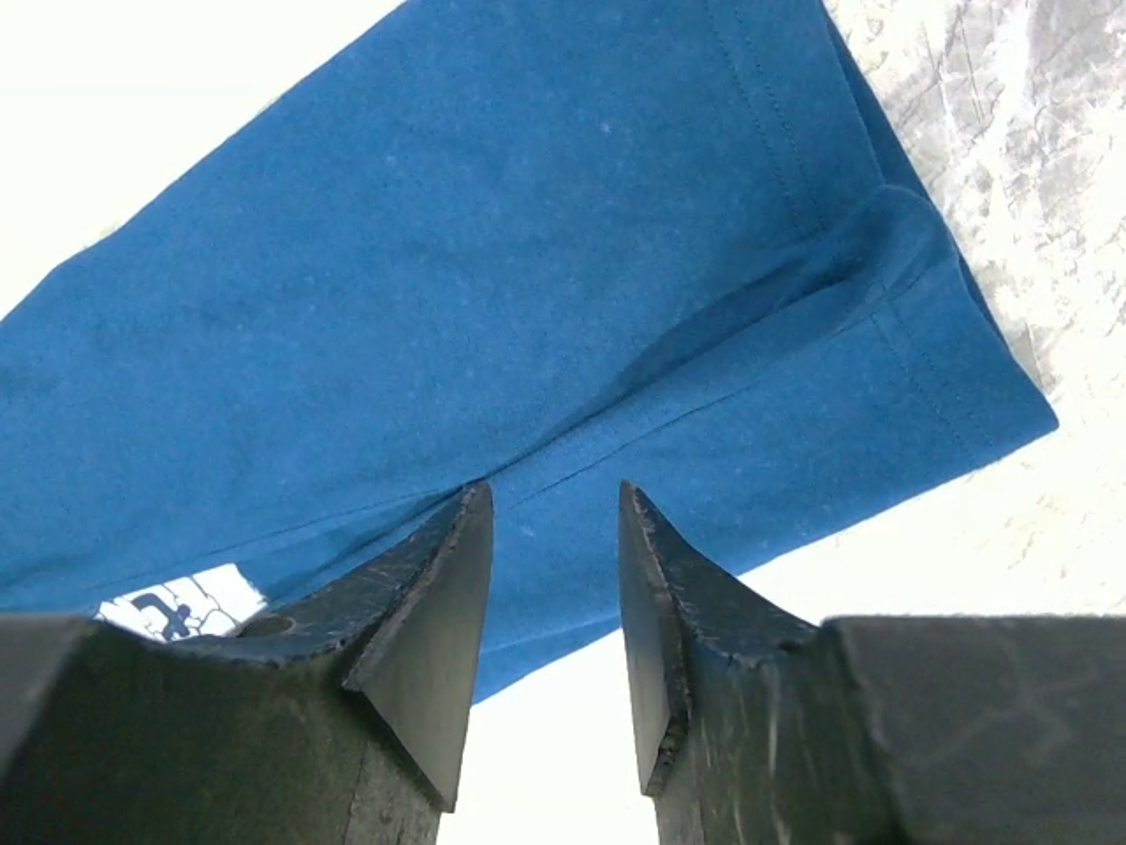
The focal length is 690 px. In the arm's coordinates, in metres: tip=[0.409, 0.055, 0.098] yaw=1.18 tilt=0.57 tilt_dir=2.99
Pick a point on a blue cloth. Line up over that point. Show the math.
Blue cloth: at (553, 250)
Spot straight below the gripper: (596, 405)
Error right in the image ≈ -0.015 m
Error up in the image ≈ 0.046 m
Image right, in the arm's axes = (cos(yaw), sin(yaw)) = (cos(1.18), sin(1.18)) = (0.381, 0.925)
Image up, in the arm's axes = (-sin(yaw), cos(yaw)) = (-0.925, 0.381)
Move = error right × image right + error up × image up = -0.015 × (0.381, 0.925) + 0.046 × (-0.925, 0.381) = (-0.048, 0.004) m
New position = tip + move = (0.409, 0.055) + (-0.048, 0.004) = (0.361, 0.059) m
Length of the move = √((-0.048)² + 0.004²) = 0.048 m
Already lined up (within 0.02 m)? 0.048 ≥ 0.02, so no
